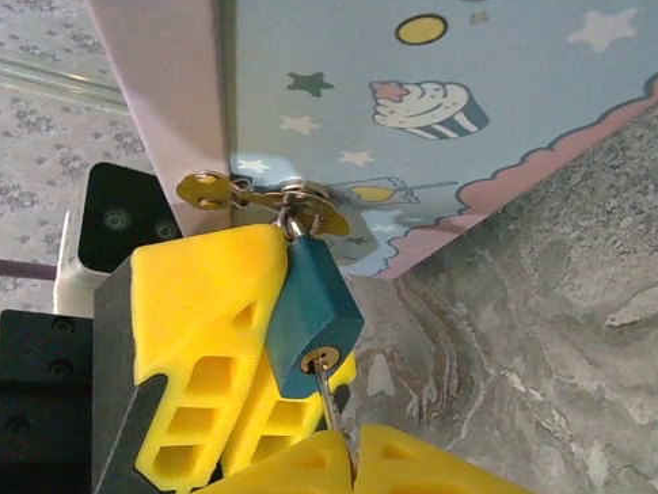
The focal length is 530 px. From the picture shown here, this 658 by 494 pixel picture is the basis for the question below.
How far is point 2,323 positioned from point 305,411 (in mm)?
90

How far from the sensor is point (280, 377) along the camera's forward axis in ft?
0.349

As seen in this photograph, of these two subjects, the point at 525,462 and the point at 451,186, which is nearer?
the point at 451,186

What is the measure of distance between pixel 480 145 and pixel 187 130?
2.04 inches

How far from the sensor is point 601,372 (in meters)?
0.122

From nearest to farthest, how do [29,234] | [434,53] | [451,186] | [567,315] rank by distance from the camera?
[434,53] → [451,186] → [567,315] → [29,234]

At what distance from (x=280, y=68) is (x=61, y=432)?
118 mm

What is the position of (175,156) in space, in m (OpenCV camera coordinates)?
(-0.029, -0.017, 0.103)

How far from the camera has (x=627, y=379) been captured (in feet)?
0.380

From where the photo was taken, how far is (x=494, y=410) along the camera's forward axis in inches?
6.02

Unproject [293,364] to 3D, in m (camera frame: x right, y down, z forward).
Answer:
(-0.007, 0.023, 0.102)

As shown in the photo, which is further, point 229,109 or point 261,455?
point 261,455

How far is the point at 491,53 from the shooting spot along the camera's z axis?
2.81 inches

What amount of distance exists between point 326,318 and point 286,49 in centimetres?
4.7

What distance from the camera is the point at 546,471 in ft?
0.435

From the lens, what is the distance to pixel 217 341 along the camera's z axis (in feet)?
0.353

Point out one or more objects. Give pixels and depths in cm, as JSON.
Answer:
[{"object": "tiny dark teal padlock", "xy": [312, 311], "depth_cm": 10.1}, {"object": "pale blue cartoon-printed tin box", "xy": [480, 80], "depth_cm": 7.7}, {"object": "thin metal key", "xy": [329, 398], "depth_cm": 10.5}]

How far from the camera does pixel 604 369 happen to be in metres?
0.122
